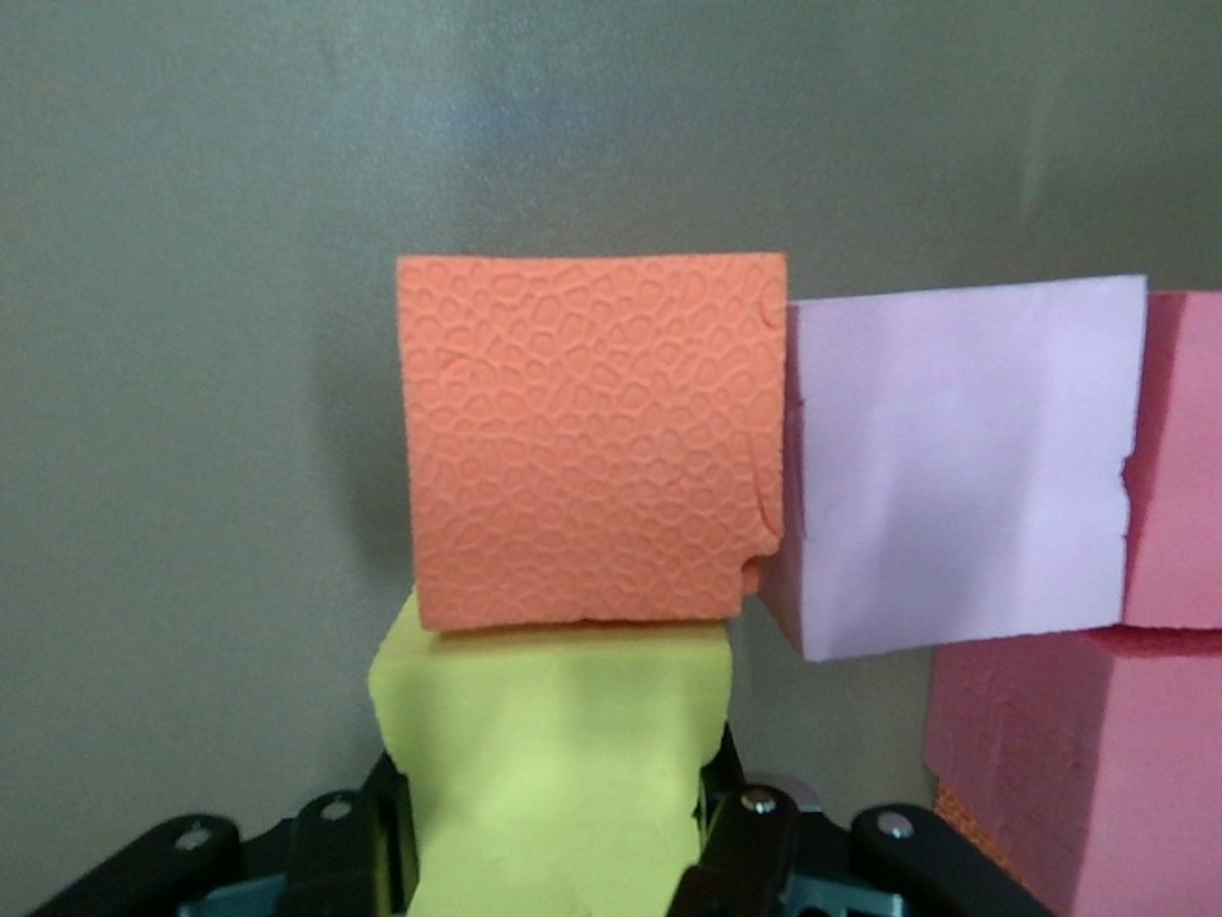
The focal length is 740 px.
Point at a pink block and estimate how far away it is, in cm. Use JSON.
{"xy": [1173, 472], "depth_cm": 11.9}
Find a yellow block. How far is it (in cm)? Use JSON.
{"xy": [548, 746], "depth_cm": 12.4}
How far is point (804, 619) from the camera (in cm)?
11.9
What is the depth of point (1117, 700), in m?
0.130
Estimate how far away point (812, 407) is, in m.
0.113
